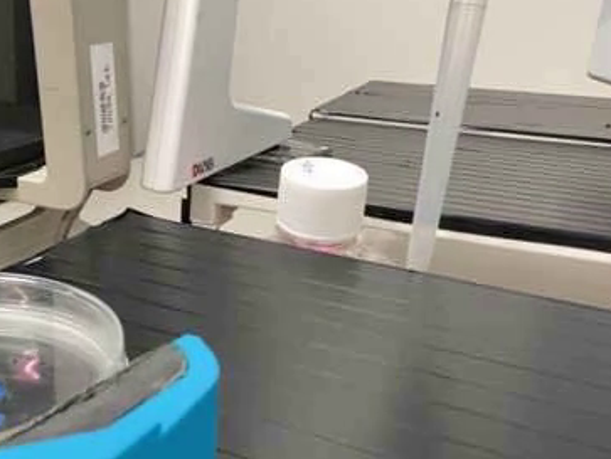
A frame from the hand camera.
The point at column 315, row 253 has a depth from the camera of 33.2 cm.
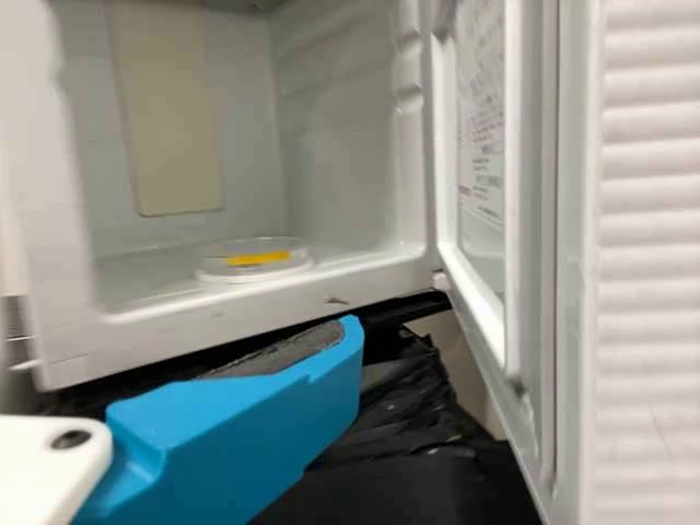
The point at column 193, row 113 has a depth from the camera of 55.9 cm.
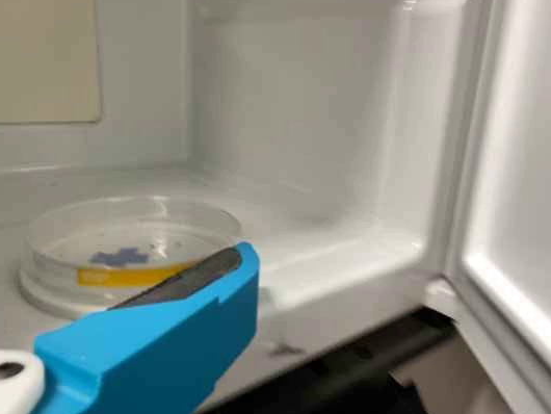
The point at column 72, row 43 has a depth from the camera of 34.7 cm.
